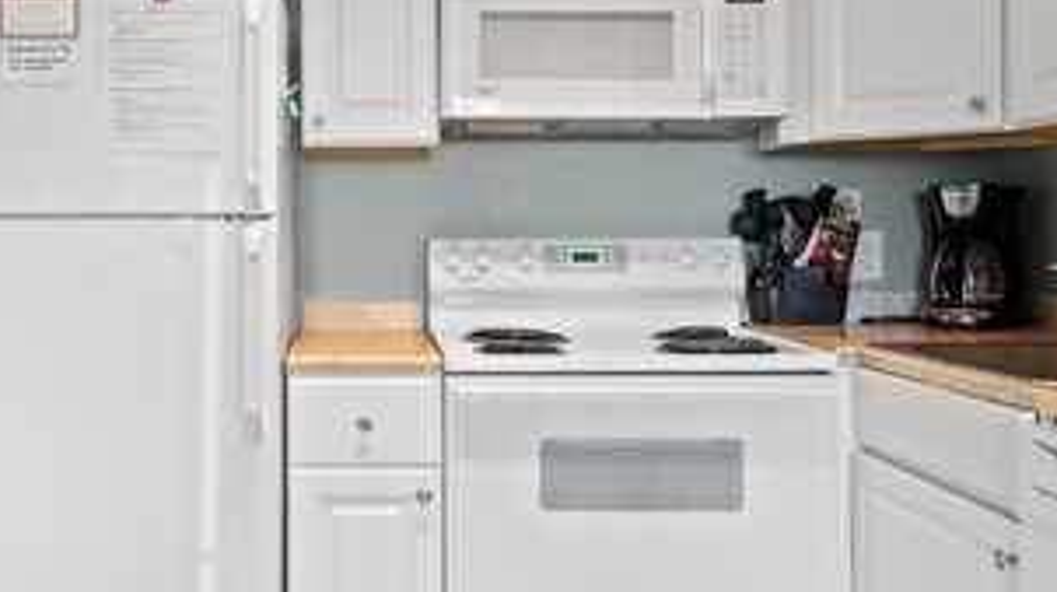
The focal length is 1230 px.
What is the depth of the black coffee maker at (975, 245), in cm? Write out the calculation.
Edges: (974, 180), (974, 328)
True size ≈ 33.9 cm
Size in pixels = 328 - 180 = 148 px
Distance = focal length · true size / size in pixels = 1230 · 33.9 / 148 = 281.7 cm
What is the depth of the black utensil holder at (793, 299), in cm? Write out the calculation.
Edges: (748, 295), (848, 295)
True size ≈ 23.8 cm
Size in pixels = 848 - 748 = 100 px
Distance = focal length · true size / size in pixels = 1230 · 23.8 / 100 = 292.7 cm
